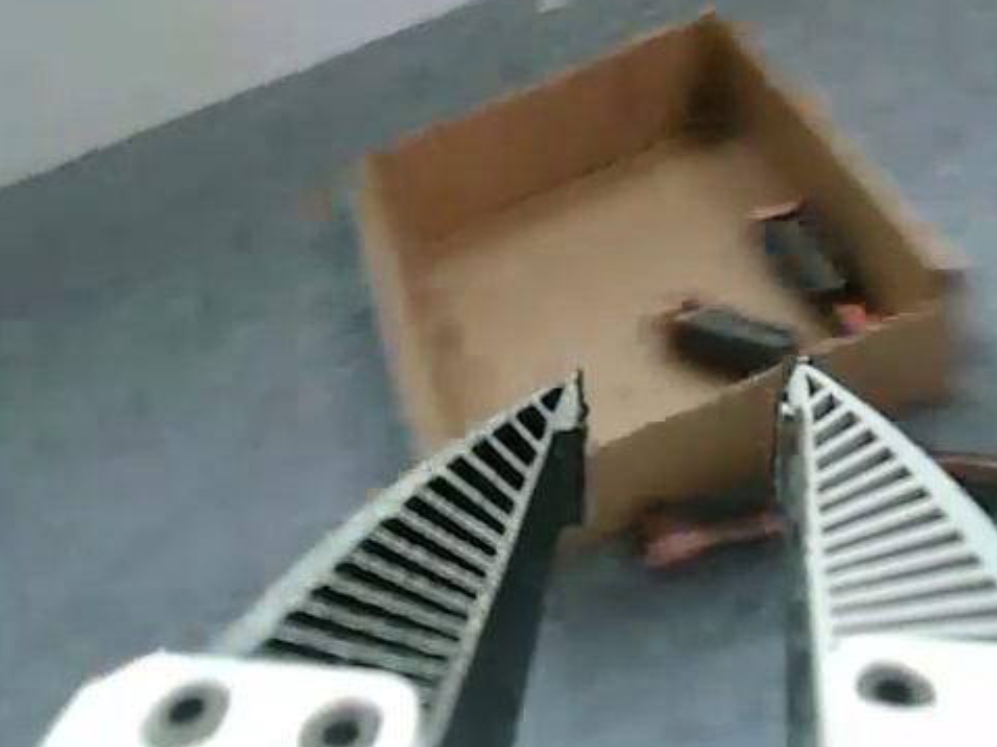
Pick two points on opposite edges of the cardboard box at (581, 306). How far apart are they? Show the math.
Actual size: about 15.2 cm
Opposite edges: (397, 384), (880, 181)
Size in the image = sqrt((880 - 397)^2 + (384 - 181)^2) = 524 px
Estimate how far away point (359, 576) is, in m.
0.089
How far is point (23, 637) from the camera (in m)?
0.309
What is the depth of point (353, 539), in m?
0.092
